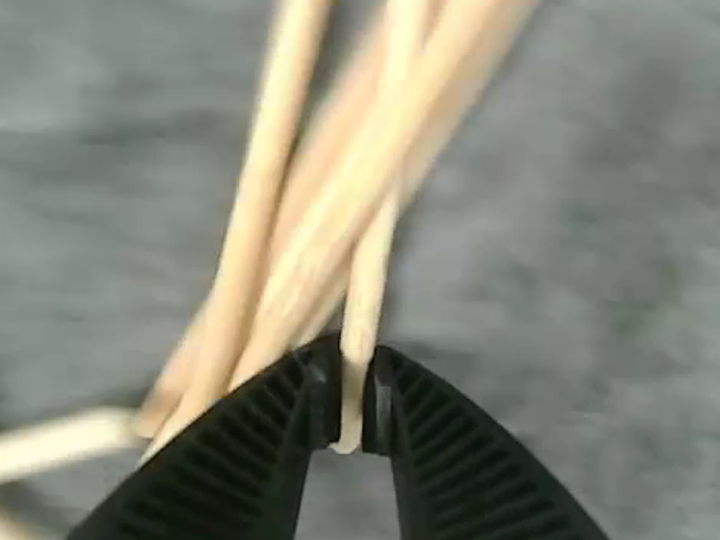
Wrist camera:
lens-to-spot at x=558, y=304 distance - 13.0 cm
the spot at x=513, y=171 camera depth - 11.9 cm
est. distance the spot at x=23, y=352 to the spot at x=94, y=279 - 1.7 cm
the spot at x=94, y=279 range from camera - 11.7 cm
